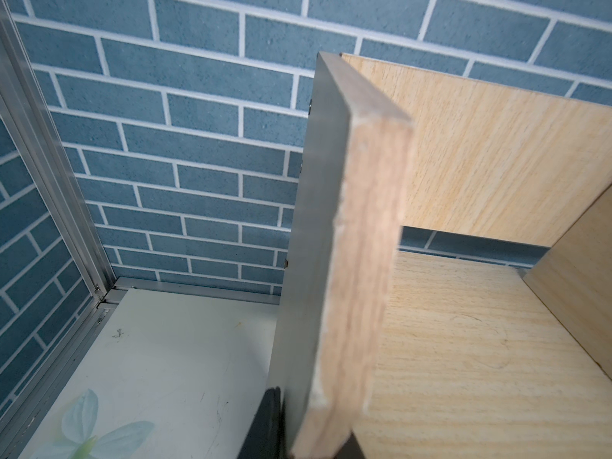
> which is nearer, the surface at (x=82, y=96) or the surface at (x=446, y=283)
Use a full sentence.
Measured from the camera, the closer of the surface at (x=82, y=96) and the surface at (x=446, y=283) is the surface at (x=446, y=283).
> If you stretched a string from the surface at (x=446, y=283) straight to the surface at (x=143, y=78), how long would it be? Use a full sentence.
The distance of the surface at (x=446, y=283) from the surface at (x=143, y=78) is about 37.3 centimeters.
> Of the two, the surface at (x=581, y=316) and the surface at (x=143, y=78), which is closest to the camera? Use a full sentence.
When the surface at (x=581, y=316) and the surface at (x=143, y=78) are compared by distance to the camera, the closer is the surface at (x=581, y=316).
